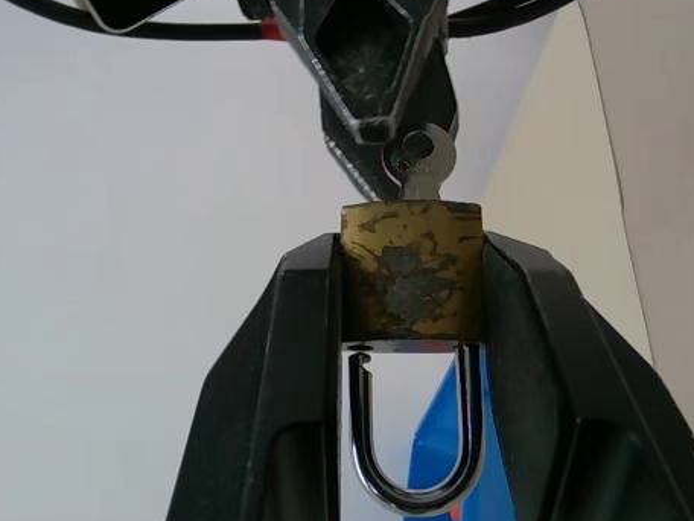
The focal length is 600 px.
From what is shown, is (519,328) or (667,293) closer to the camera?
(519,328)

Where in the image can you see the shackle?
(413, 441)

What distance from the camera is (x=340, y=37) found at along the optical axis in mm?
88

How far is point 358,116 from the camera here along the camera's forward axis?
0.09m

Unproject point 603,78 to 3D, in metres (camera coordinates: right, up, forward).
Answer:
(0.221, 0.157, 0.500)

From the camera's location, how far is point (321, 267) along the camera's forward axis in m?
0.08

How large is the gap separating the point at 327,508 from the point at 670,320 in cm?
32.4

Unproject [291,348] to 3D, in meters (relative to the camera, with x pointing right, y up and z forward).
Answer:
(-0.006, -0.010, 0.068)

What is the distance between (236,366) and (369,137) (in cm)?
4.4

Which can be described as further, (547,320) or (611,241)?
(611,241)

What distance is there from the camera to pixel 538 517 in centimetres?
6.9

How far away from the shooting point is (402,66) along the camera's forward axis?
0.09 metres

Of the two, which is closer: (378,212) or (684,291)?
(378,212)

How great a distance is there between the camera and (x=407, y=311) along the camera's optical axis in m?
0.09

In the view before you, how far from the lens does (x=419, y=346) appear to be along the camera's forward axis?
0.313 feet

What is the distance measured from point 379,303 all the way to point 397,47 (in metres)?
0.04

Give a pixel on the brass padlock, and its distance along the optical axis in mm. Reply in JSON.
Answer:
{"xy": [410, 285], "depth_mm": 91}

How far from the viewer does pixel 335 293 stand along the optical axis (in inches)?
3.18

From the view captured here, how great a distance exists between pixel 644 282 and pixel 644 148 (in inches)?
3.81
